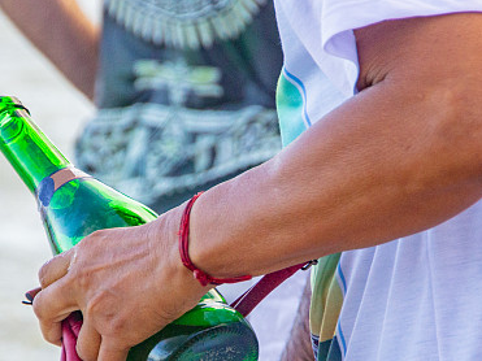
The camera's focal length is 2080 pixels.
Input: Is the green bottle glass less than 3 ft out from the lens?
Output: no
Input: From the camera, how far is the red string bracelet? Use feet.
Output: 4.5
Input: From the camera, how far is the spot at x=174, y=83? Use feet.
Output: 7.3
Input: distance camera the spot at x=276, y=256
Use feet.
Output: 4.4
